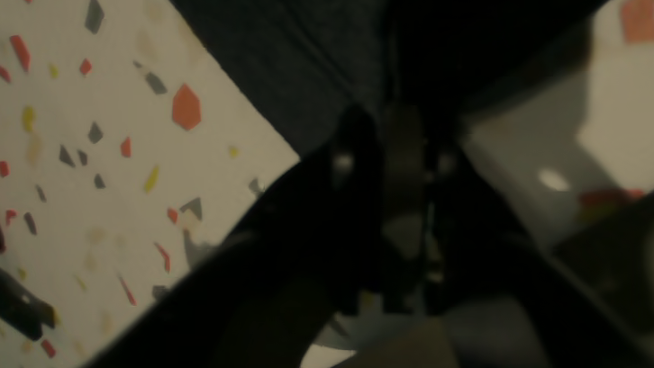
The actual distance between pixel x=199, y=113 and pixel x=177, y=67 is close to 0.015 m.
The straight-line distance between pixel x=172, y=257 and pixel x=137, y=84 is 0.060 m.
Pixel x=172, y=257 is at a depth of 0.179 m.
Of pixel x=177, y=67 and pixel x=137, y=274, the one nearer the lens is pixel x=177, y=67.
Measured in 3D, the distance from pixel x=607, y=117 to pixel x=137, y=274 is 0.172 m.
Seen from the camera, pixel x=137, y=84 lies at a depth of 0.163 m.
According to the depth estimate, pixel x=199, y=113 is 0.151 m from the camera.
